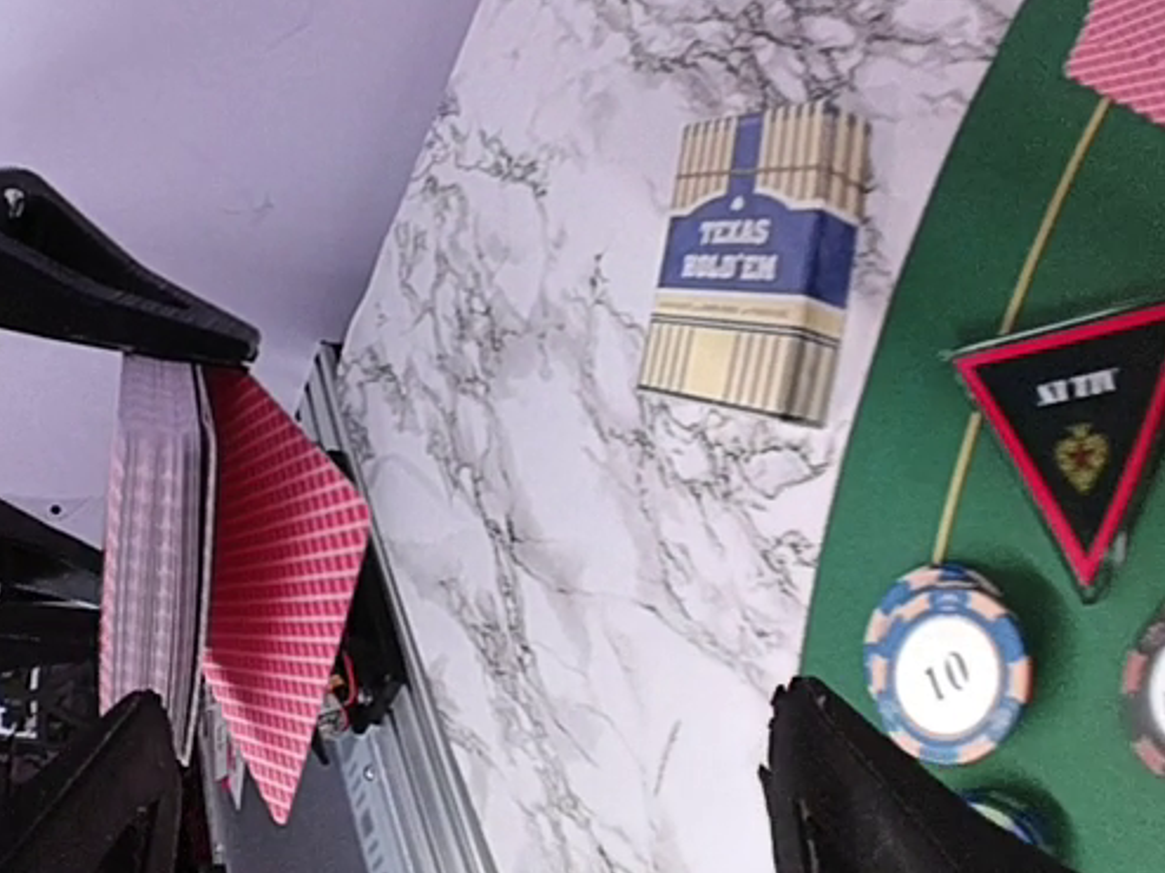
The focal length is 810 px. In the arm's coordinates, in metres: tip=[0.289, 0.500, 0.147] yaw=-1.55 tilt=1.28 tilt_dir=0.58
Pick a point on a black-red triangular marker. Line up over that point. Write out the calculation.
Black-red triangular marker: pixel (1076, 395)
Where the gripper would land: (939, 686)
Offset right in the image ≈ 0.046 m
Offset up in the image ≈ 0.051 m
Image right, in the arm's axes = (cos(yaw), sin(yaw)) = (cos(-1.55), sin(-1.55)) = (0.021, -1.000)
Image up, in the arm's axes = (-sin(yaw), cos(yaw)) = (1.000, 0.021)
Move = offset right × image right + offset up × image up = 0.046 × (0.021, -1.000) + 0.051 × (1.000, 0.021) = (0.052, -0.045) m
Target = tip + move = (0.289, 0.500) + (0.052, -0.045) = (0.341, 0.455) m
Distance to move = √(0.052² + (-0.045)²) = 0.069 m
Lined up already (within 0.02 m)? 0.069 ≥ 0.02, so no
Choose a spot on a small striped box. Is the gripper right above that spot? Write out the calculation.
Small striped box: pixel (751, 300)
Where the gripper would land: (939, 686)
Offset right in the image ≈ -0.033 m
Offset up in the image ≈ 0.111 m
Image right, in the arm's axes = (cos(yaw), sin(yaw)) = (cos(-1.55), sin(-1.55)) = (0.021, -1.000)
Image up, in the arm's axes = (-sin(yaw), cos(yaw)) = (1.000, 0.021)
Move = offset right × image right + offset up × image up = -0.033 × (0.021, -1.000) + 0.111 × (1.000, 0.021) = (0.110, 0.035) m
Target = tip + move = (0.289, 0.500) + (0.110, 0.035) = (0.399, 0.535) m
Distance to move = √(0.110² + 0.035²) = 0.115 m
Lined up (within 0.02 m)? 0.115 ≥ 0.02, so no
